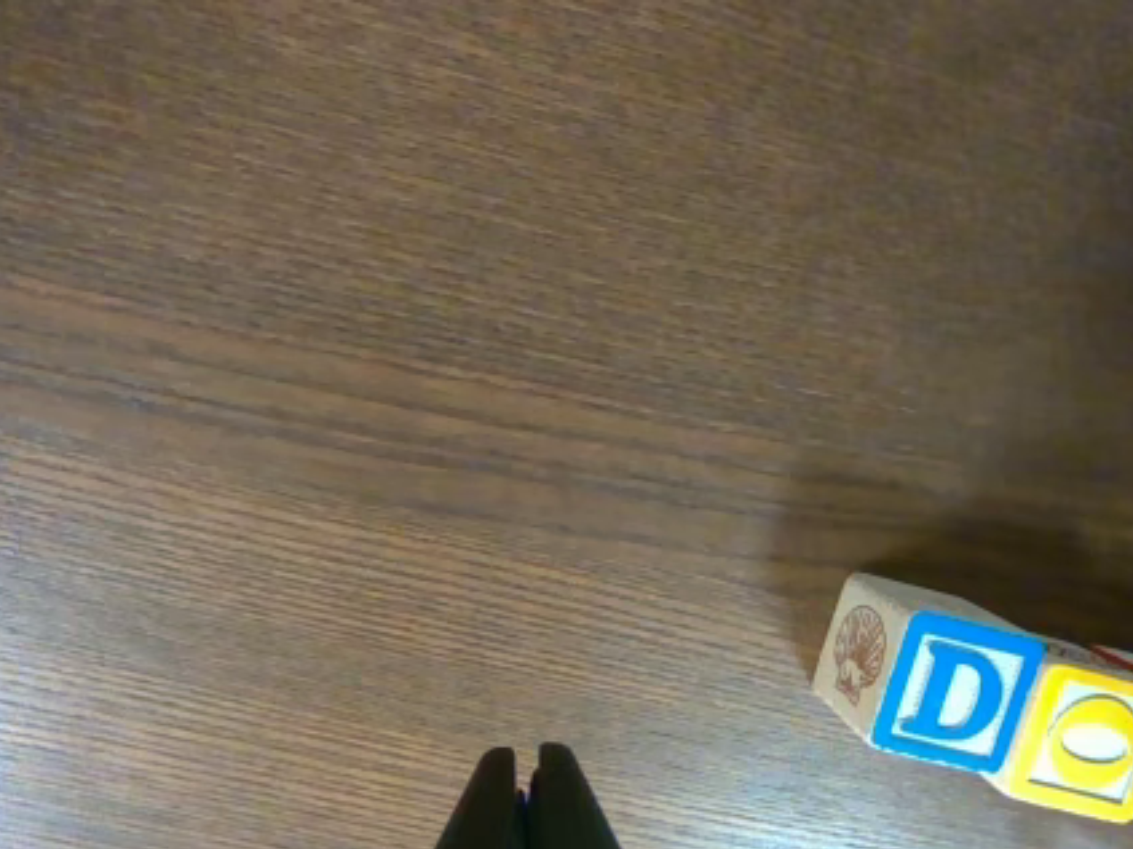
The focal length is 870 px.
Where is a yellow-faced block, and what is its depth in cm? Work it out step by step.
Pixel: (1088, 740)
Edges: (1067, 809), (1114, 672)
Apparent size = √((1114 - 1067)² + (809 - 672)²) = 145 px
Physical size ≈ 3.0 cm
Depth = focal length × physical size / apparent size = 870 × 3.0 / 145 = 18.0 cm
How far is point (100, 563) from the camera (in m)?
0.188
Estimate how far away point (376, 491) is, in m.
0.190
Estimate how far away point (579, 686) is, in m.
0.200
